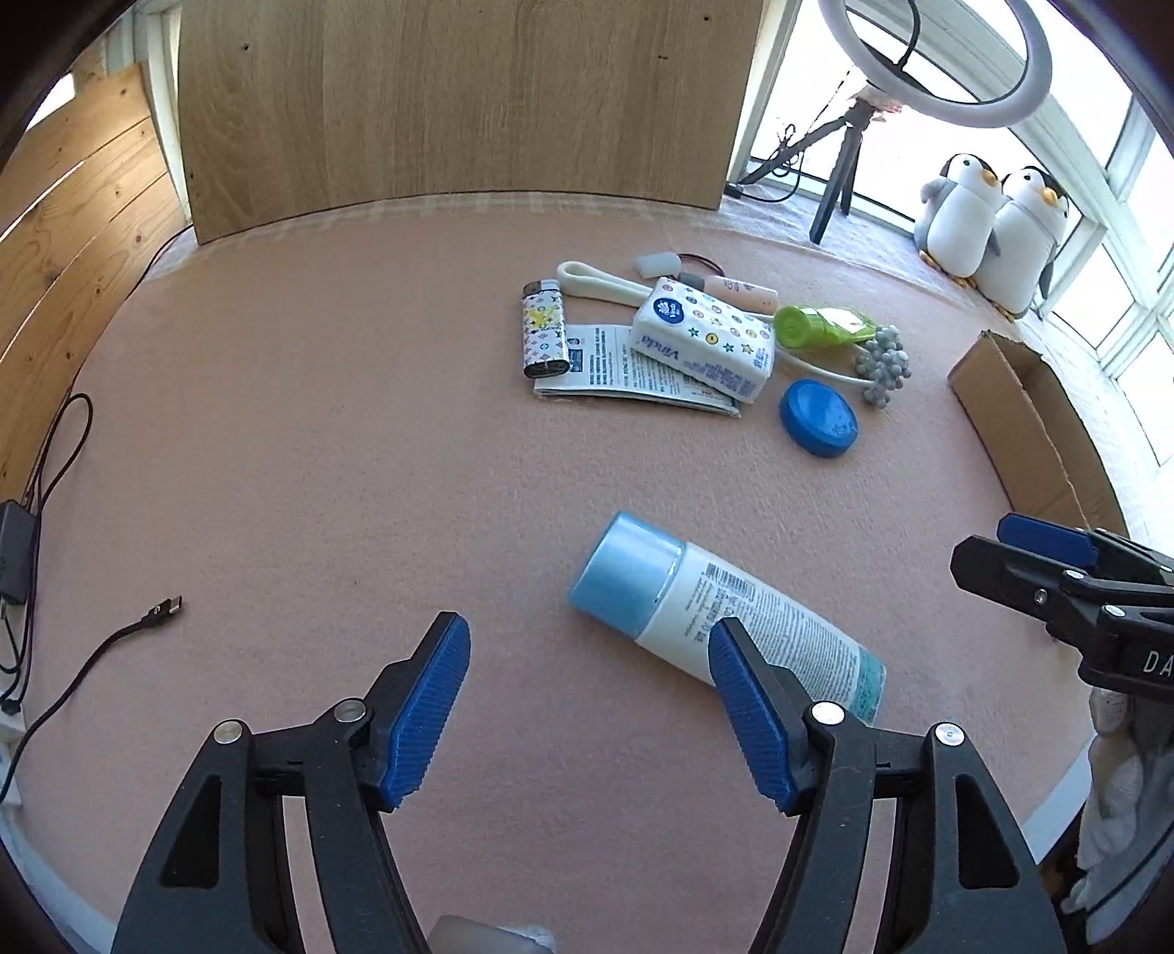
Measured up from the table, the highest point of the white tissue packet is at 1.4 inches.
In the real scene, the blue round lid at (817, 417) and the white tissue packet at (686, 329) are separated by 3.5 inches, point to point.
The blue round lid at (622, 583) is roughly 1.1 inches across.
